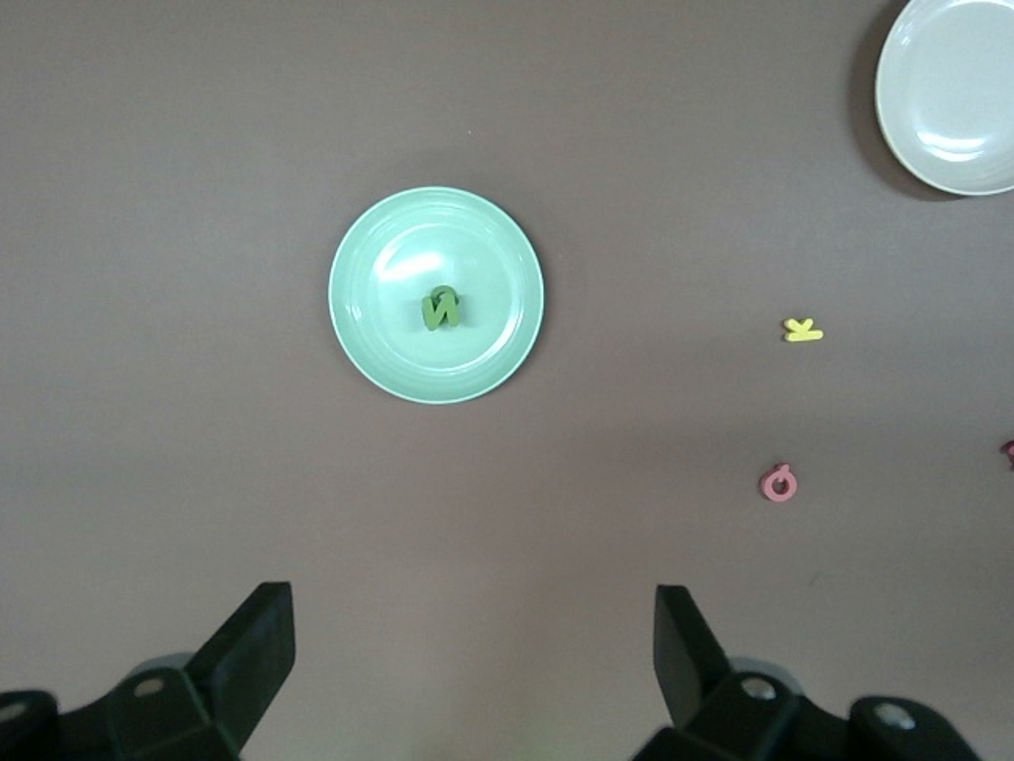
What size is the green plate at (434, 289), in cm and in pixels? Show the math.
Real size ≈ 20.0 cm
Opposite edges: (436, 187), (436, 403)
Size in the image = 403 - 187 = 216 px
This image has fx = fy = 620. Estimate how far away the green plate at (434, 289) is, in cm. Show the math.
Depth = focal length * real size / size in the image = 620 * 20.0 / 216 = 57.4 cm
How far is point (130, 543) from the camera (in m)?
0.64
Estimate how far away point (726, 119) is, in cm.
56.9
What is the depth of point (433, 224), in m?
0.58
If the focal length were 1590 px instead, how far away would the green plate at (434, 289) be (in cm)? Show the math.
Depth = focal length * real size / size in the image = 1590 * 20.0 / 216 = 147.2 cm
